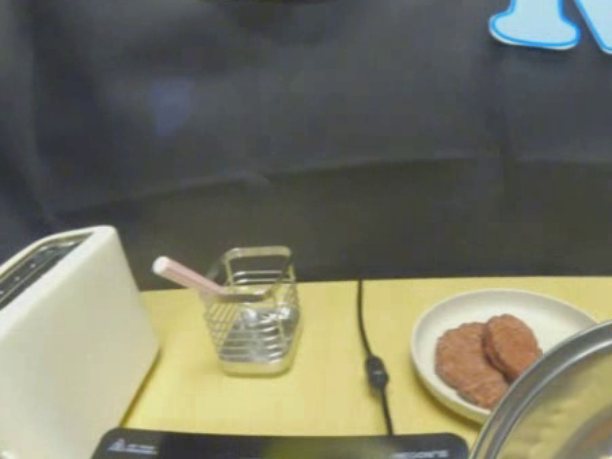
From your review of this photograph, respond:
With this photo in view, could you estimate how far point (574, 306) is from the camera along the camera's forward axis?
1.375 ft

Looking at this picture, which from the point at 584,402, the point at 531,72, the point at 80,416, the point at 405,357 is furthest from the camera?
the point at 531,72

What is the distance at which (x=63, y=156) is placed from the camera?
0.577m

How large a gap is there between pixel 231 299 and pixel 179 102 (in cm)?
32.4

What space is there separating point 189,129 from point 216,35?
0.479ft

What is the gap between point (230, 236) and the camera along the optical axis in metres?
0.616

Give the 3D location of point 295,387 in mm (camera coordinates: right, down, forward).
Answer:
(-15, 174, 402)

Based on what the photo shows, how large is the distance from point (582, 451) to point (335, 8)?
569 mm

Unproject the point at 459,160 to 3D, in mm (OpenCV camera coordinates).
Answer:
(194, -109, 543)

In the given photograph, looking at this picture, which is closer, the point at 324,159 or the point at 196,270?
the point at 324,159

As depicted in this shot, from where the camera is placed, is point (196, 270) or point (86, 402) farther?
point (196, 270)

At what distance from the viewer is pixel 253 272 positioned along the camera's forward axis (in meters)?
0.486

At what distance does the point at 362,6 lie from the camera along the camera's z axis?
0.486 m

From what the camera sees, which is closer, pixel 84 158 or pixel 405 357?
pixel 405 357

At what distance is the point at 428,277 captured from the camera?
0.612m

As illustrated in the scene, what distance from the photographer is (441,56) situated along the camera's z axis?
19.66 inches

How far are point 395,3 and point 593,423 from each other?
0.545 meters

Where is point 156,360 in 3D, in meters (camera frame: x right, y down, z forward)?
(-0.183, 0.161, 0.472)

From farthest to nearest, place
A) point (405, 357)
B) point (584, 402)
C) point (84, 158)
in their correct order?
point (84, 158), point (405, 357), point (584, 402)

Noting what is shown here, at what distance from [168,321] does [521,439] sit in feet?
1.636

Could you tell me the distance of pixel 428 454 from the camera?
9.15 inches

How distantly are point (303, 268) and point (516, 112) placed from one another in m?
0.382

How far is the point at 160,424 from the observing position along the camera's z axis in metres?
0.368
